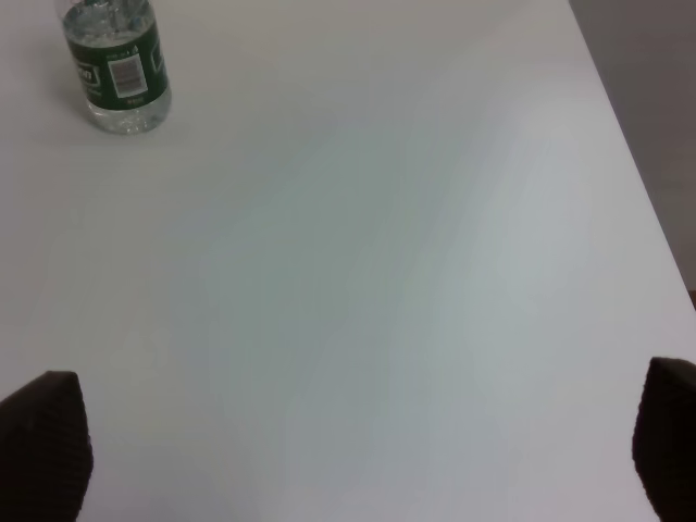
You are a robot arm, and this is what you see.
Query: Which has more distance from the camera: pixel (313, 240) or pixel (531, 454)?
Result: Probably pixel (313, 240).
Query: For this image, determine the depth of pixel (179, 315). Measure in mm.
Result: About 385 millimeters from the camera.
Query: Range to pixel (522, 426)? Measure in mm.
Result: Pixel (522, 426) sits about 356 millimeters away.
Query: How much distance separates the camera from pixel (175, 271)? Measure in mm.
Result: Roughly 405 millimeters.
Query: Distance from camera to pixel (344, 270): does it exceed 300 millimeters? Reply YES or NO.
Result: YES
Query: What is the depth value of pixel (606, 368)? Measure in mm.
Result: Its depth is about 381 millimeters.
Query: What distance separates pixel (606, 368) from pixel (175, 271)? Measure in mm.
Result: Approximately 262 millimeters.
